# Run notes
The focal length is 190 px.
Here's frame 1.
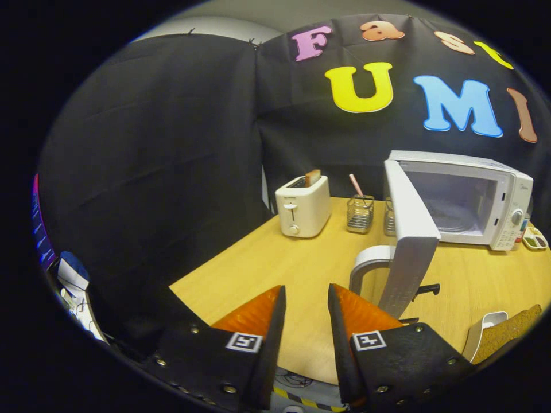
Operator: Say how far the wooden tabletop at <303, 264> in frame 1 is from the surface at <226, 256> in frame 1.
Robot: Best guess: 9.2 inches.
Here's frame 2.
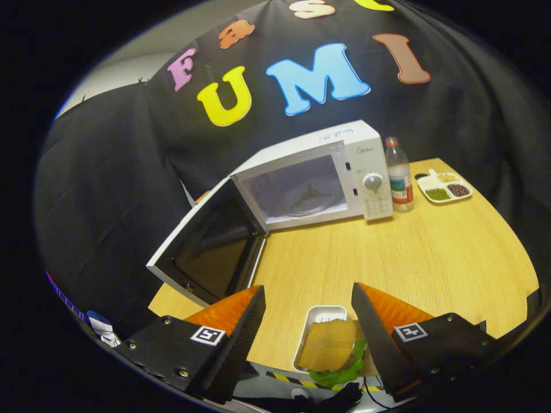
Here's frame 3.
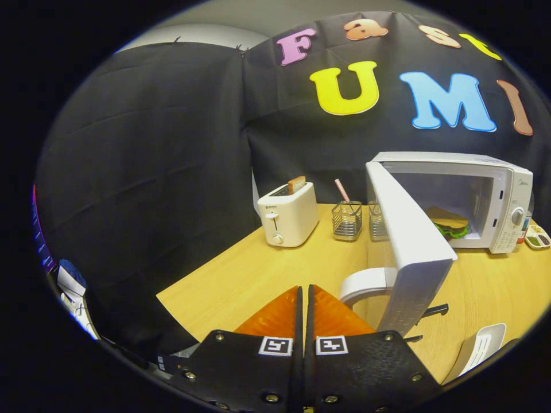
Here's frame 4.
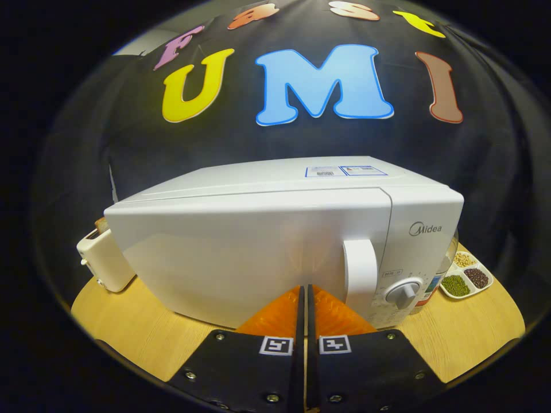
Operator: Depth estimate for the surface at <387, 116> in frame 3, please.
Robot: I'd say 21.9 inches.
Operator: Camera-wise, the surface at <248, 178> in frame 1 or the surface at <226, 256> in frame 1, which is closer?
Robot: That's the surface at <226, 256> in frame 1.
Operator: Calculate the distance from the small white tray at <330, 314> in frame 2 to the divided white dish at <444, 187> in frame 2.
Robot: Close to 19.7 inches.
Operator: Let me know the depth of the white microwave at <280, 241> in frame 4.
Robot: 4.9 inches.
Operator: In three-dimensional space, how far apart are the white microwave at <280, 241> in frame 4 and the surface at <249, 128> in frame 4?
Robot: My estimate is 18.2 inches.
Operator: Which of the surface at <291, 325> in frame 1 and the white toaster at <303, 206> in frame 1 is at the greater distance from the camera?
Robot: The white toaster at <303, 206> in frame 1, I'd say.
